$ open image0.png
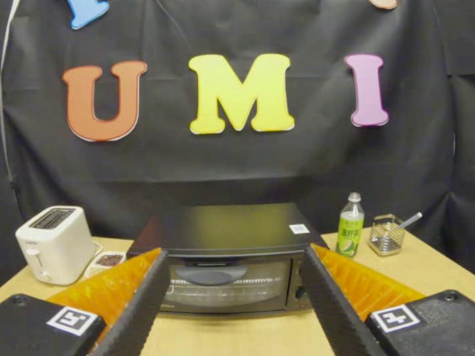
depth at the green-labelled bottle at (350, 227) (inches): 23.6
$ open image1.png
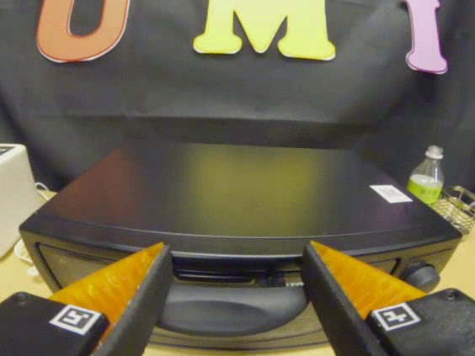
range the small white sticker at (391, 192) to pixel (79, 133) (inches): 25.5
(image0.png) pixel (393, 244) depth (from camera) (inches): 24.9
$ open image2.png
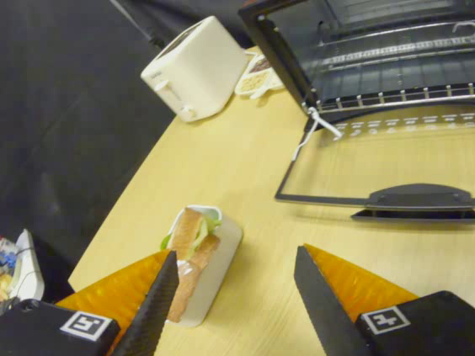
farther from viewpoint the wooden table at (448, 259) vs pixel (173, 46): pixel (173, 46)
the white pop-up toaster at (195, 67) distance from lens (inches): 16.8
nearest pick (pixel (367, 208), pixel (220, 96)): pixel (367, 208)
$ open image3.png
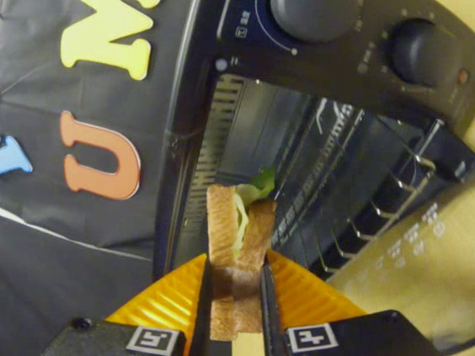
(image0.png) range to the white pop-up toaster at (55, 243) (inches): 18.6
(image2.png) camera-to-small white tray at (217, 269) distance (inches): 10.1
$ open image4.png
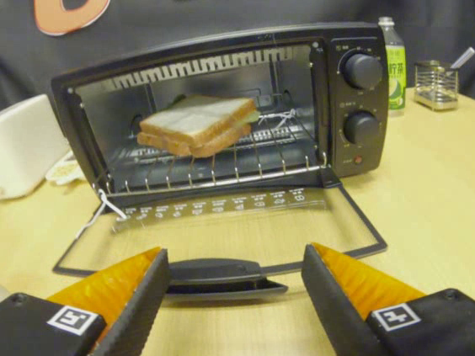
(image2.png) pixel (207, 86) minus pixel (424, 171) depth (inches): 9.6
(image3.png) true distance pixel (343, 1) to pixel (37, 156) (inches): 42.2
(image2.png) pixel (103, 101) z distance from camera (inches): 32.4
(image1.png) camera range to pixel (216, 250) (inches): 5.8
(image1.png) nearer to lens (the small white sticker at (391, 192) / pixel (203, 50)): small white sticker at (391, 192)
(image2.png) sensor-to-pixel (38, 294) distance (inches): 17.7
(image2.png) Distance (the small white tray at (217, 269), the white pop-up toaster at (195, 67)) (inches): 14.3
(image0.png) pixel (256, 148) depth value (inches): 34.9
